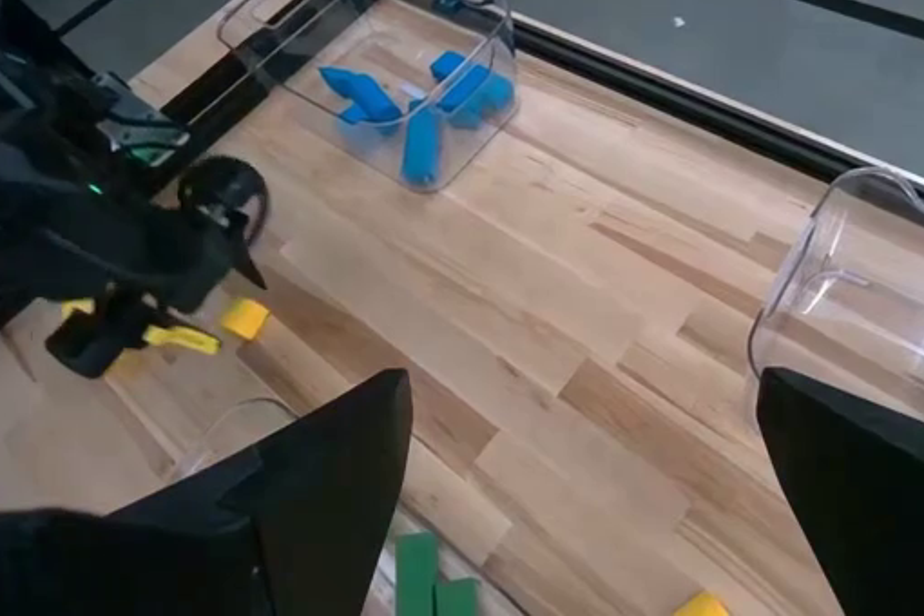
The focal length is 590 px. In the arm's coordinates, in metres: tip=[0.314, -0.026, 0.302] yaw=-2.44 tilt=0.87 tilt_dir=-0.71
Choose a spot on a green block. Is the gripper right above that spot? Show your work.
Green block: pixel (413, 544)
Spot straight below the gripper: (646, 545)
Offset right in the image: about -0.153 m
Offset up in the image: about 0.001 m
Image right, in the arm's axes = (cos(yaw), sin(yaw)) = (cos(-2.44), sin(-2.44)) = (-0.764, -0.645)
Image up, in the arm's axes = (-sin(yaw), cos(yaw)) = (0.645, -0.764)
Move = offset right * image right + offset up * image up = -0.153 * (-0.764, -0.645) + 0.001 * (0.645, -0.764) = (0.118, 0.098) m
New position = tip + move = (0.314, -0.026) + (0.118, 0.098) = (0.432, 0.072) m
Length of the move = sqrt(0.118^2 + 0.098^2) = 0.153 m
Lined up (within 0.02 m)? 0.153 >= 0.02, so no
